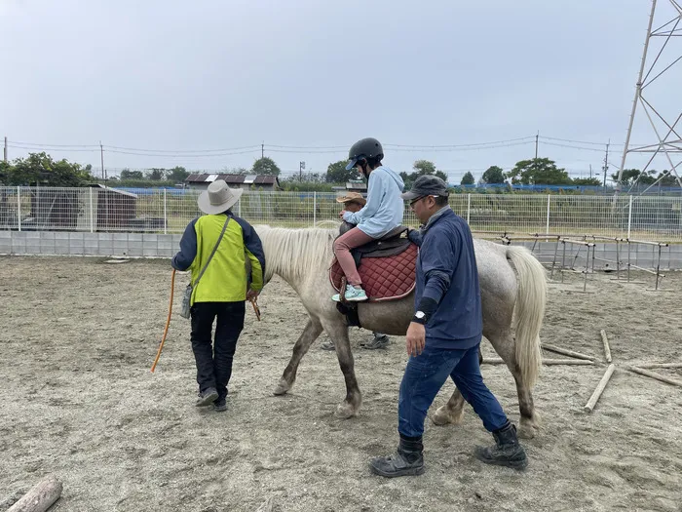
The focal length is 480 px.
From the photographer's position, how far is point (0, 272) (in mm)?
10664

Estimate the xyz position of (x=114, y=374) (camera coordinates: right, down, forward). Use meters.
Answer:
(-2.19, 1.15, 4.65)

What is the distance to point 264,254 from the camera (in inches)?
163

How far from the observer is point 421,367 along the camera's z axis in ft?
9.14

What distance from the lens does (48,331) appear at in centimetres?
616

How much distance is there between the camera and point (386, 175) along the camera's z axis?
3.73 m

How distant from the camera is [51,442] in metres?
3.31

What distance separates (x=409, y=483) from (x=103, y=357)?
381 cm

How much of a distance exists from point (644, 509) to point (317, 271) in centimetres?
260

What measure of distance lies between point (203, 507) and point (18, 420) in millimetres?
2007

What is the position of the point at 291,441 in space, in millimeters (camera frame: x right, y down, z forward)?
(-344, 1293, 3361)

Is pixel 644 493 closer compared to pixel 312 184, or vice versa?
pixel 644 493

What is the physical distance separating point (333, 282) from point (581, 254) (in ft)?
39.4

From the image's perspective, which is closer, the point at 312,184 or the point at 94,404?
the point at 94,404

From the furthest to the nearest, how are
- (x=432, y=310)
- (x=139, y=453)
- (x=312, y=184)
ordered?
(x=312, y=184) > (x=139, y=453) > (x=432, y=310)

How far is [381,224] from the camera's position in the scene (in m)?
3.68

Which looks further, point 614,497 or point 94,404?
point 94,404

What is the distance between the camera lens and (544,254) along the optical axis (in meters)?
13.3

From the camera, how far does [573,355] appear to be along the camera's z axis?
17.5 ft

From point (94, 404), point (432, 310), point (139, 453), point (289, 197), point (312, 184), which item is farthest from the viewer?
point (312, 184)

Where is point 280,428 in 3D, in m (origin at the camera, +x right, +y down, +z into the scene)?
(-0.45, 1.28, 3.57)

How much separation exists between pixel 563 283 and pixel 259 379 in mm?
8117

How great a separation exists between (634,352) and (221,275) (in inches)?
188
